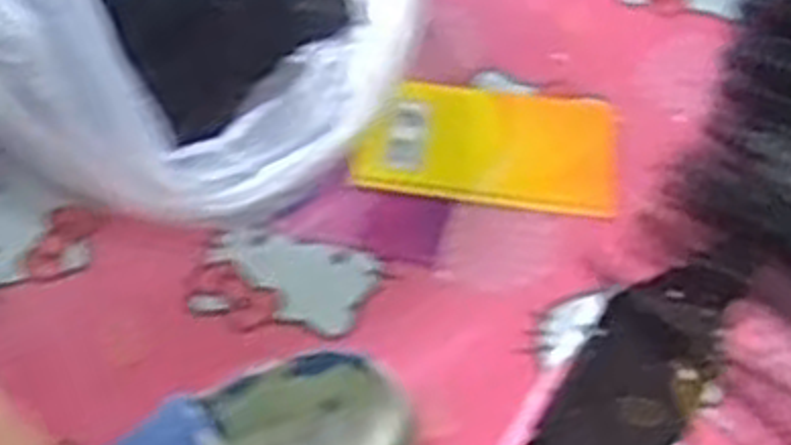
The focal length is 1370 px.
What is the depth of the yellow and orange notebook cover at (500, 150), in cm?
70.3
